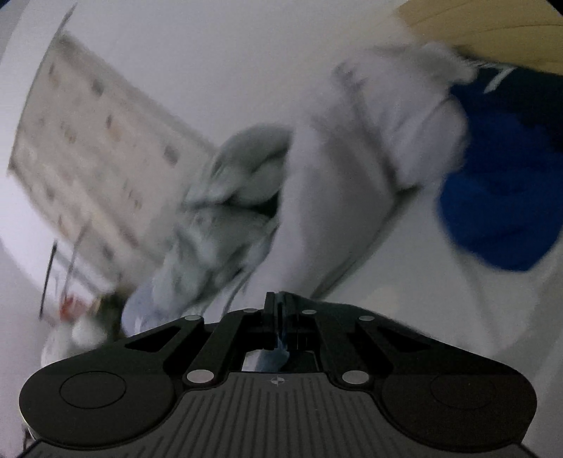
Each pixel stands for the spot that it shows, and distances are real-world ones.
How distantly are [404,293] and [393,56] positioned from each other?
1.429ft

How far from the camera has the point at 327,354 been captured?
65 millimetres

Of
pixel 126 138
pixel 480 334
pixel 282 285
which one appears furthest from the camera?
pixel 126 138

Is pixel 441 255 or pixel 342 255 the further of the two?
pixel 342 255

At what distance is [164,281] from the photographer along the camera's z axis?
2.275 ft

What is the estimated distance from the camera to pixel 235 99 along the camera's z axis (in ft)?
2.927

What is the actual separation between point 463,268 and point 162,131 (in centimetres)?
111.2

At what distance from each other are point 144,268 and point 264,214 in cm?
105.2

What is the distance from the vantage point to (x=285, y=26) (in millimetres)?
739

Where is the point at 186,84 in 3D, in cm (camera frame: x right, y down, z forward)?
(-35.2, -59.2, 87.3)

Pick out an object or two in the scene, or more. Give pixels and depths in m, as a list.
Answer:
- deep blue garment [493,197]: 0.298 m

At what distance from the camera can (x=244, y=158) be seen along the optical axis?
0.579 meters

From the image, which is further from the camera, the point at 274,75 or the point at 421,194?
the point at 274,75

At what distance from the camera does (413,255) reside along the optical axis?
441 millimetres

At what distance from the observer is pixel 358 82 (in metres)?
0.429

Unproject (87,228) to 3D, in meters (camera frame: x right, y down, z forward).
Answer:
(-1.087, -0.047, 1.247)

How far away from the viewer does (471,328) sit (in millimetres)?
266

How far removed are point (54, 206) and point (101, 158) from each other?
0.552 meters
